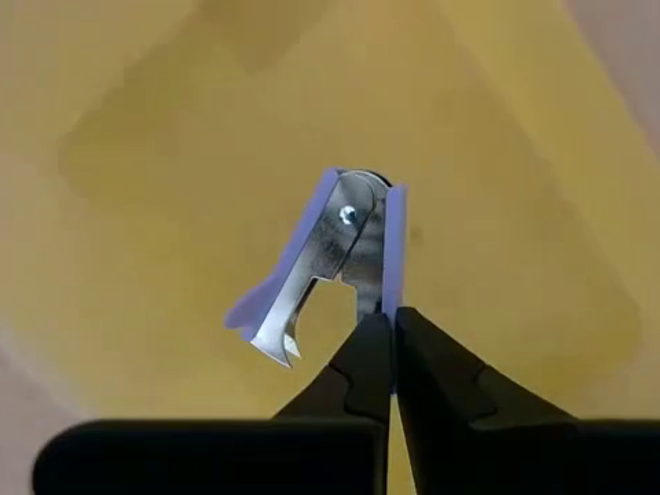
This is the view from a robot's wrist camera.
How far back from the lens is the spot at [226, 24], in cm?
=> 18.4 cm
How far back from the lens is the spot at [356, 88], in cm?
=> 18.3 cm
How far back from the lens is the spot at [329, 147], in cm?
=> 19.1 cm
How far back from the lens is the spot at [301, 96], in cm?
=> 18.7 cm
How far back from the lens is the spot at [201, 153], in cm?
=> 19.8 cm
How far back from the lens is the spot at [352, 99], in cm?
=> 18.5 cm
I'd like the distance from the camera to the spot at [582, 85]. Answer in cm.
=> 17.3 cm
